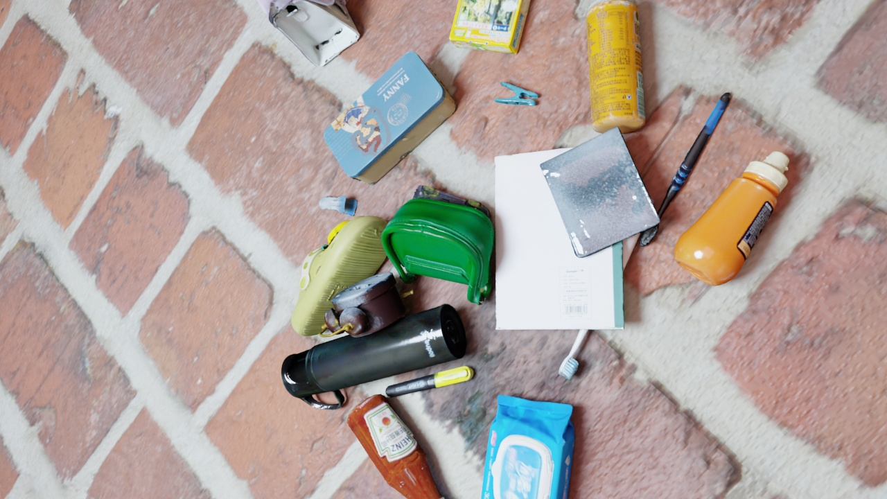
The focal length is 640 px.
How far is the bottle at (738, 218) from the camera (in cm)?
64.9
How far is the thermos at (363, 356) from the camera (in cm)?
81.0
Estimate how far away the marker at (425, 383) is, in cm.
79.6
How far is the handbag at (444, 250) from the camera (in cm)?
76.1
